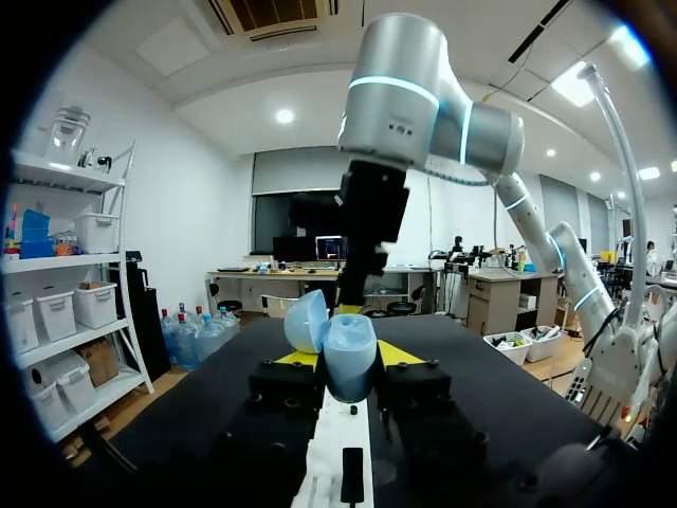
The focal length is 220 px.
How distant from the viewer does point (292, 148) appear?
3.01 metres

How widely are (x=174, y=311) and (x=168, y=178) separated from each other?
1352mm

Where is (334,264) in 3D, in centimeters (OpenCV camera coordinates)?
(-18.0, 7.3, 286.4)

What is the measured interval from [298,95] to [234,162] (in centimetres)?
177.2

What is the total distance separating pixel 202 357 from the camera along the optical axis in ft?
4.40

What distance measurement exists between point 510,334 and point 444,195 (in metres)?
2.17

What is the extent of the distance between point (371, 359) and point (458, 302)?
2.40 m

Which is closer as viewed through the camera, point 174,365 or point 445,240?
point 174,365

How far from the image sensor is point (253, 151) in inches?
113.19

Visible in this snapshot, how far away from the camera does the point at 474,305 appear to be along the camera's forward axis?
71.11 inches

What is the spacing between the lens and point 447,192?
2.84 meters

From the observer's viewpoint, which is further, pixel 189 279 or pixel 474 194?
pixel 474 194

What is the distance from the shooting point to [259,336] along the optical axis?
0.56 metres

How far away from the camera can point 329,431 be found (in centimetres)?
22.6

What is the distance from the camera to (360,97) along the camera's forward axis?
0.17 metres

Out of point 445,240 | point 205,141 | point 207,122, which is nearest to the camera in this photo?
point 207,122

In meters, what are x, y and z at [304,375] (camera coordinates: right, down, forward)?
(-0.017, 0.046, 0.077)

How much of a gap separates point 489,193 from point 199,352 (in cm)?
393.7

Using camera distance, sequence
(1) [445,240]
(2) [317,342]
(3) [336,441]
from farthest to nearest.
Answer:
1. (1) [445,240]
2. (3) [336,441]
3. (2) [317,342]

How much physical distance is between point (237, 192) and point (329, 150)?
1.53 meters

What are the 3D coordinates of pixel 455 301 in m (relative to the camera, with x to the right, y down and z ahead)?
(1.195, 0.479, 2.267)

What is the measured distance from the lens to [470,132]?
0.21 m

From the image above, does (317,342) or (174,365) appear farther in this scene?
(174,365)
